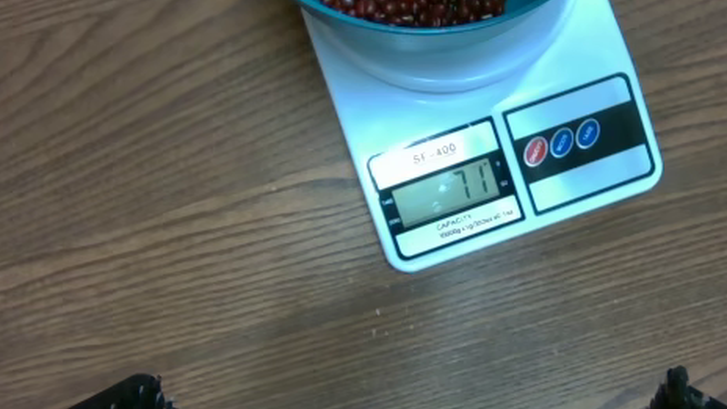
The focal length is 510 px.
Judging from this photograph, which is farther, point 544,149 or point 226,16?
point 226,16

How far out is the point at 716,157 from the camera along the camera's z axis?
26.2 centimetres

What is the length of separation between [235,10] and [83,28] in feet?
0.282

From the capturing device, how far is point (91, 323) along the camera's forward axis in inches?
11.31

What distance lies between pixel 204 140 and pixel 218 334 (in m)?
0.106

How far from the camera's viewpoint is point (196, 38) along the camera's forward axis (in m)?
0.297

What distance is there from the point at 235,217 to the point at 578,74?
0.643 ft

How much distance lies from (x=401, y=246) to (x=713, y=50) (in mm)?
207

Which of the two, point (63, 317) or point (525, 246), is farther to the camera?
point (63, 317)

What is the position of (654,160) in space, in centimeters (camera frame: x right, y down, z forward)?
(15.1, -2.3, 25.0)

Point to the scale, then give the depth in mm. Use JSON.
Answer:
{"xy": [500, 162], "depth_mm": 255}

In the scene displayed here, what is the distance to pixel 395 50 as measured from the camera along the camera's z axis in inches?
9.13

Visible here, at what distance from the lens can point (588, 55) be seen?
25.3cm

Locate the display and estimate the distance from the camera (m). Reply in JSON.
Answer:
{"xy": [452, 191], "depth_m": 0.257}

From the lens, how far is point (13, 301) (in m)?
0.293

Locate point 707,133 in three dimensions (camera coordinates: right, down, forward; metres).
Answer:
(0.190, -0.039, 0.264)

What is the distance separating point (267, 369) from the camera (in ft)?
0.904

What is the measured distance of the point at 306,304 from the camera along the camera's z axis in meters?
0.277

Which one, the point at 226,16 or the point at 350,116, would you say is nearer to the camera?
the point at 350,116
